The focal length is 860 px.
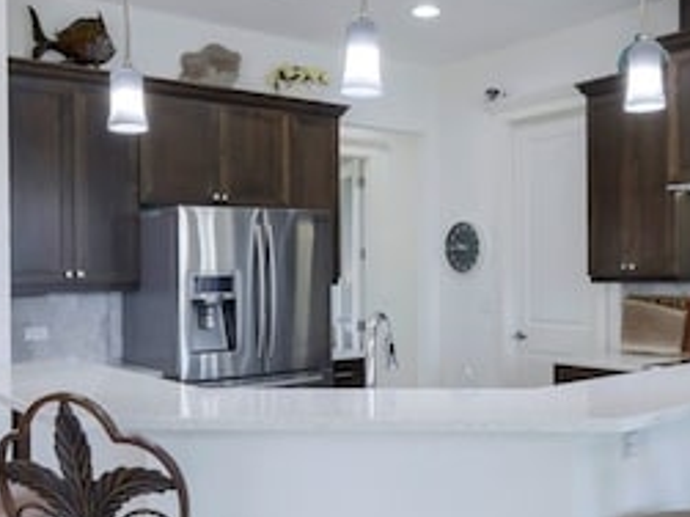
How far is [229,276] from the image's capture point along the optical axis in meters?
4.65

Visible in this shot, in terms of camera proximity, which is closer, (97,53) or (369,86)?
(369,86)

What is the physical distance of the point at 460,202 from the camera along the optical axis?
635cm

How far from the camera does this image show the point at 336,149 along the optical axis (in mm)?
5629

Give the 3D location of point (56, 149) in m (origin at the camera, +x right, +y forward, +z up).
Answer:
(-1.43, 4.60, 0.53)

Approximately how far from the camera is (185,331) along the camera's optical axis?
14.8 ft

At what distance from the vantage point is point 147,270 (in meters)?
4.78

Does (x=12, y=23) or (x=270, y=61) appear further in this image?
(x=270, y=61)

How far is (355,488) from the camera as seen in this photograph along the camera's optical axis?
210 cm

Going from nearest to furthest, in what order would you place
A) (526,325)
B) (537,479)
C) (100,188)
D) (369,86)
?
(537,479), (369,86), (100,188), (526,325)

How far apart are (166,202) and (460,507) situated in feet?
10.8

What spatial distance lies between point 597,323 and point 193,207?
2531mm

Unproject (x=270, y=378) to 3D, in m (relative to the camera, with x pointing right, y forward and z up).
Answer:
(-0.39, 4.75, -0.66)

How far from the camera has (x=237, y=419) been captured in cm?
191

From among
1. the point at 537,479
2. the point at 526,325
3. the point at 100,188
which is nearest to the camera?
the point at 537,479

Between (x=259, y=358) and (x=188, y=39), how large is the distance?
83.7 inches

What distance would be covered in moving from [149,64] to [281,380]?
2107 millimetres

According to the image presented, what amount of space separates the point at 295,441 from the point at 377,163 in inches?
188

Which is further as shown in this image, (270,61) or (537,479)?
(270,61)

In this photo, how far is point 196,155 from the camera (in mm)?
5053

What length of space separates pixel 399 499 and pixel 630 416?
602mm

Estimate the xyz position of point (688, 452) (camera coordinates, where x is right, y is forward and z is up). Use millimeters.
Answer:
(985, 2337, -555)

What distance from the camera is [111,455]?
2381 mm
